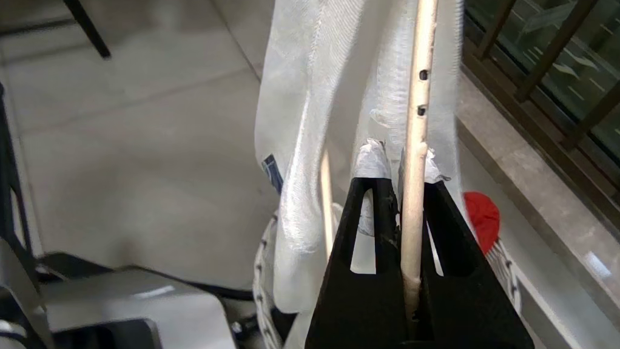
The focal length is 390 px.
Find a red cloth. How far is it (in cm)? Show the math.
Pixel: (481, 207)
Edges: (476, 192), (494, 243)
Size in pixels = sqrt((494 - 476)^2 + (243 - 192)^2) = 54 px
True size: about 7.9 cm
Distance from the camera = focal length * true size / size in pixels = 390 * 7.9 / 54 = 57.1 cm
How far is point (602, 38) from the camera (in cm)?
61.4
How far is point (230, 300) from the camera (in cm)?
80.3
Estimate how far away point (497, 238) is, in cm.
58.3
